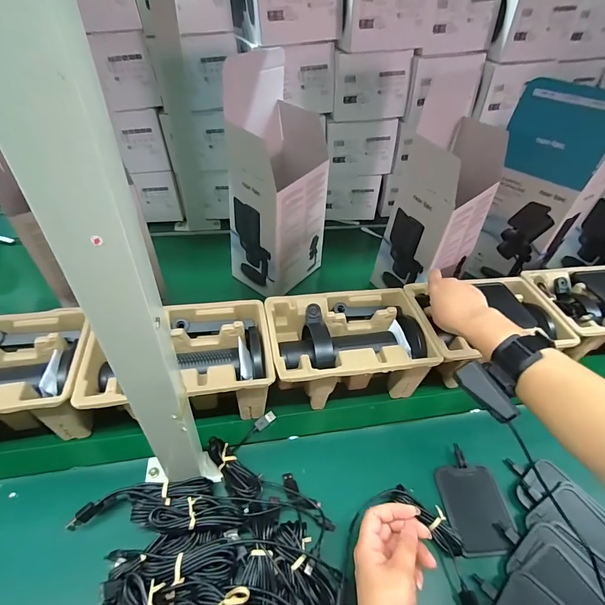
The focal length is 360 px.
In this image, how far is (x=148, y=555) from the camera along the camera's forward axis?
35.6cm

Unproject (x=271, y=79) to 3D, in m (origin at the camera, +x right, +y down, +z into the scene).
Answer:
(-0.048, -0.351, 0.562)

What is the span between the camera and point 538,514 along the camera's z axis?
0.42 meters

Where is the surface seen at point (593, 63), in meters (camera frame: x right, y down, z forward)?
(0.620, -0.507, 0.756)

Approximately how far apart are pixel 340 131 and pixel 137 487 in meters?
0.69

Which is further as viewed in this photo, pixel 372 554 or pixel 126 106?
pixel 126 106

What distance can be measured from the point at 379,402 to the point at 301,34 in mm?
615

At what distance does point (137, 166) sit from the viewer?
0.71 meters

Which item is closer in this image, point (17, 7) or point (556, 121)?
point (17, 7)

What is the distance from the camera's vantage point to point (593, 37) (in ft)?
2.31

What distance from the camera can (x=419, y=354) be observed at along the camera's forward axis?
501 mm

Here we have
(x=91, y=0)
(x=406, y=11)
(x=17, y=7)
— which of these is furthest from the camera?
(x=406, y=11)

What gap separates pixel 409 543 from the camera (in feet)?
1.09

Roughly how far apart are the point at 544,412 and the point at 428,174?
13.85 inches

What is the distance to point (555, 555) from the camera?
1.262 feet

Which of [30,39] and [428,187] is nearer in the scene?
[30,39]

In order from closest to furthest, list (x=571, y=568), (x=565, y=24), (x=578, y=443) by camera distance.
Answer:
(x=578, y=443) → (x=571, y=568) → (x=565, y=24)

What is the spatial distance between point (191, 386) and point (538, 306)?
53.2 cm

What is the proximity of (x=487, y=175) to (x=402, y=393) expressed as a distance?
38.7 centimetres

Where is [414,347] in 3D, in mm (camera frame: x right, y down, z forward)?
(157, 63, 499)

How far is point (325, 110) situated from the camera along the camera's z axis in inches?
27.35

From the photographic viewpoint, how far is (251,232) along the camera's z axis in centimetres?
59.3

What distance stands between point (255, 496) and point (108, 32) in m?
0.71
